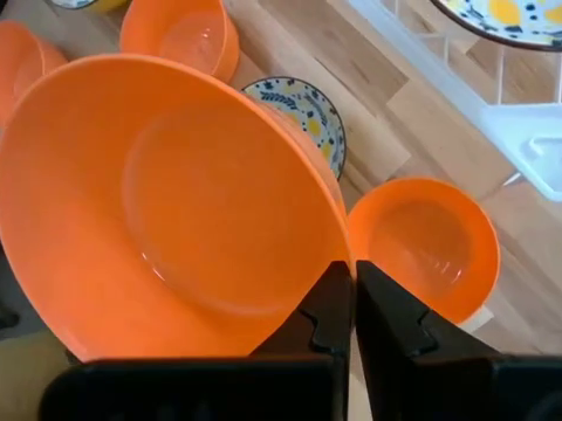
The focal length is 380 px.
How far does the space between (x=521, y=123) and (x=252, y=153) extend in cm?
12.2

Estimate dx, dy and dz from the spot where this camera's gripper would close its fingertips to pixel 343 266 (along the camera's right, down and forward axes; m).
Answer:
(-0.006, -0.004, -0.010)

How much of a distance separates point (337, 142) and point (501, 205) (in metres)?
0.143

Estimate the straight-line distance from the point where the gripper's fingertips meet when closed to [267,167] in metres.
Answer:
0.055

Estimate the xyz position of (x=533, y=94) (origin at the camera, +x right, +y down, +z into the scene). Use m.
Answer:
(0.200, -0.093, 0.280)

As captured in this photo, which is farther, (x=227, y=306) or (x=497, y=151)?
(x=497, y=151)

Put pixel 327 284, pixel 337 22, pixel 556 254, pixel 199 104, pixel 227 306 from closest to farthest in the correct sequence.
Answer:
pixel 327 284
pixel 199 104
pixel 227 306
pixel 556 254
pixel 337 22

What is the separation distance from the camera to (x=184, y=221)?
164 mm

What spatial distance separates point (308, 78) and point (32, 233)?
10.74 inches

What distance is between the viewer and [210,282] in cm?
16.9

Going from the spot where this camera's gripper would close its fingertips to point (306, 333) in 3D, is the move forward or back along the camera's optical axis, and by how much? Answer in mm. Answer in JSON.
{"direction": "back", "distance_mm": 44}

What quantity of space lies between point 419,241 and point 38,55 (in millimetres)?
489

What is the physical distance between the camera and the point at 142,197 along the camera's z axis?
0.539ft

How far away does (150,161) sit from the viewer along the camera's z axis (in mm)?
157

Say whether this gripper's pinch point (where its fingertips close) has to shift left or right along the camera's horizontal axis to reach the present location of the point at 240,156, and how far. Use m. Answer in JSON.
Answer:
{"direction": "left", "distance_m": 0.037}

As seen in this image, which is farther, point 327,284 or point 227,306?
point 227,306

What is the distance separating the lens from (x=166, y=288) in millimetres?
172

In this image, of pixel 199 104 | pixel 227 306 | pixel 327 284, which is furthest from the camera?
pixel 227 306

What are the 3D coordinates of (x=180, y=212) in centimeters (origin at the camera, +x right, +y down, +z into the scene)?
(-4.1, 0.1, 16.3)

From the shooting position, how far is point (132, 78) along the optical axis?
11.7cm

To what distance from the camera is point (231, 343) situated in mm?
156

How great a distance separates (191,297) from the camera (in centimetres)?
17.2

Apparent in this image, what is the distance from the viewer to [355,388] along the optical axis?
346 millimetres

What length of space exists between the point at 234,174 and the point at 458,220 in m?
0.223

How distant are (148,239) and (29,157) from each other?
2.11 inches

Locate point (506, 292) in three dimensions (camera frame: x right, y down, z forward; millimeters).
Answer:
(184, 68, 291)

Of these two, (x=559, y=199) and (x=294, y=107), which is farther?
(x=294, y=107)
